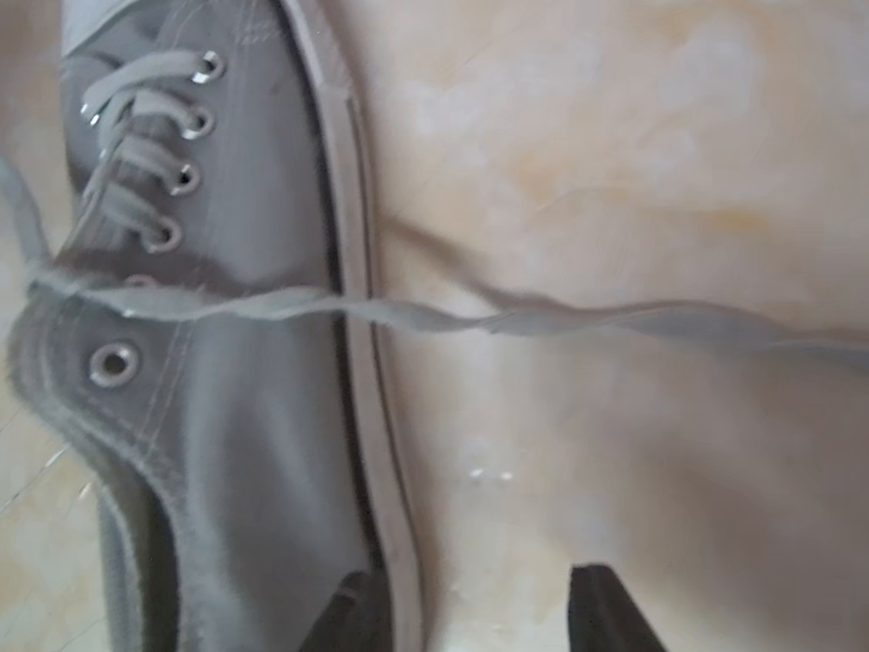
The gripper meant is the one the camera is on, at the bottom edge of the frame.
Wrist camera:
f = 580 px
The approach-axis offset between the TCP and the shoe at column 226, row 421 is 4.6 cm.
The horizontal offset in the image from the tool tip to the shoe at column 226, row 421 is 5.8 cm to the left.
